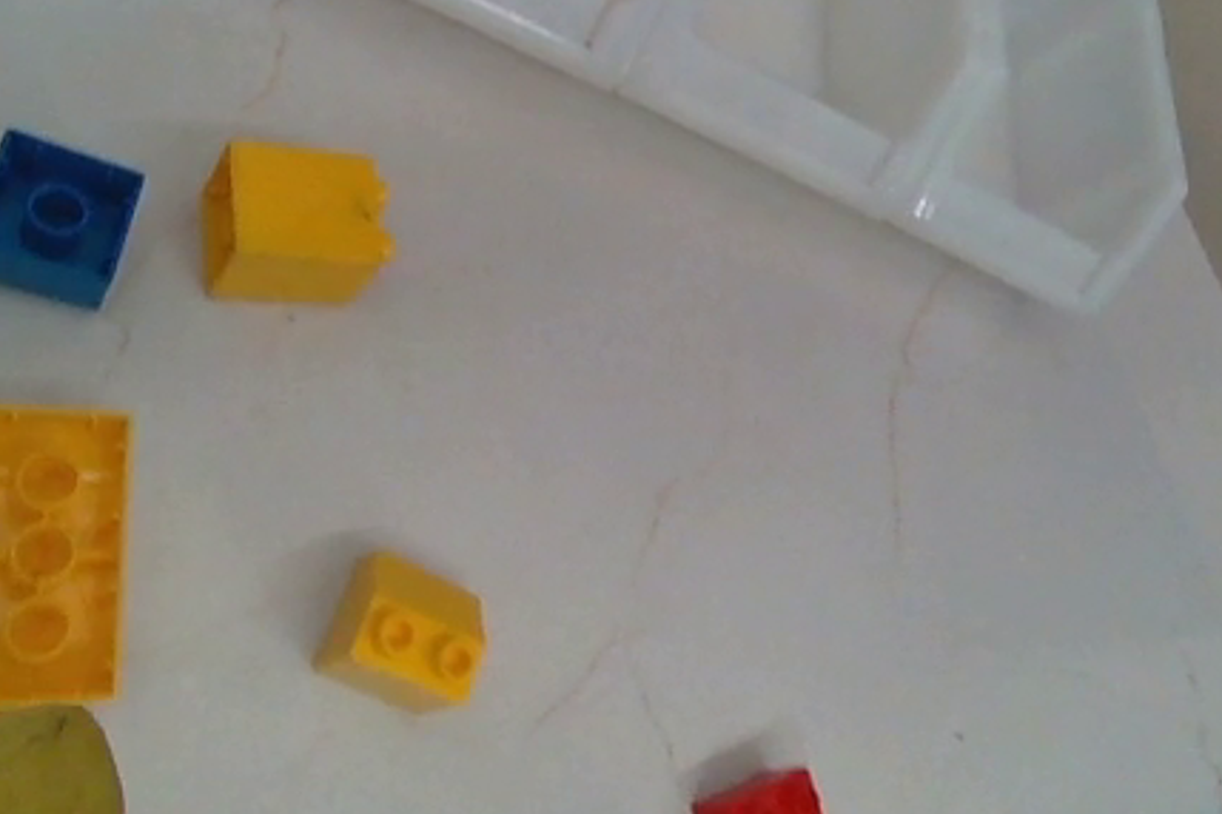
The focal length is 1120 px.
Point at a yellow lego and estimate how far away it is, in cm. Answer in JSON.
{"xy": [408, 644], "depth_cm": 26.2}
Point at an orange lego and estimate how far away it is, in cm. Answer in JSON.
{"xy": [41, 562], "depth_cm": 23.8}
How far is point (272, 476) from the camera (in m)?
0.291
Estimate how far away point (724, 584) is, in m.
0.359
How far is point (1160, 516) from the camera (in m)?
0.504
